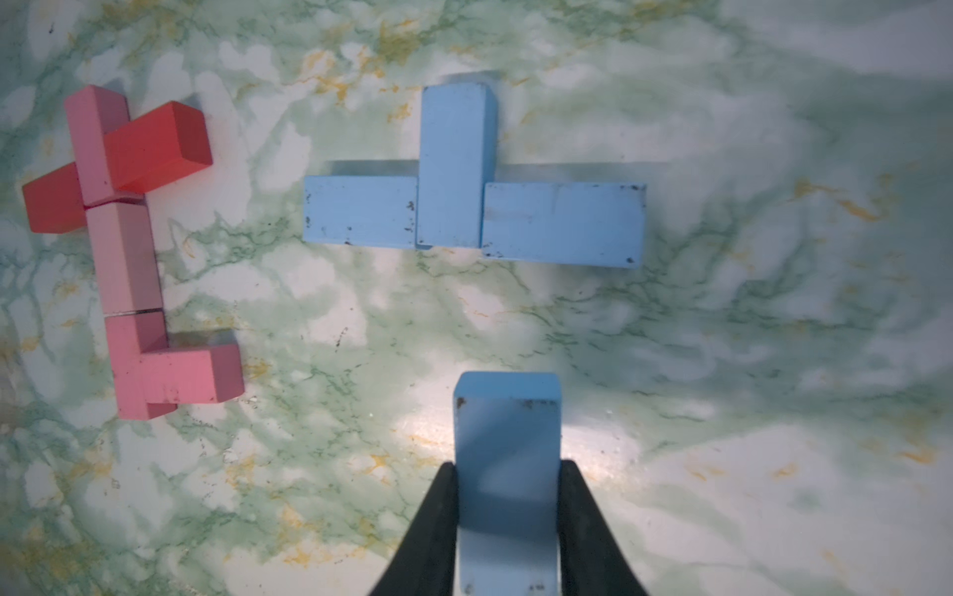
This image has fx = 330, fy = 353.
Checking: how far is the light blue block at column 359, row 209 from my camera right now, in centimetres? 14.9 centimetres
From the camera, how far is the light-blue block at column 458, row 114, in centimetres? 13.3 centimetres
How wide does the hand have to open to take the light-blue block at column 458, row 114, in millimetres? 31 millimetres
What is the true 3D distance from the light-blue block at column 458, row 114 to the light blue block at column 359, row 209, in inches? 2.3 inches
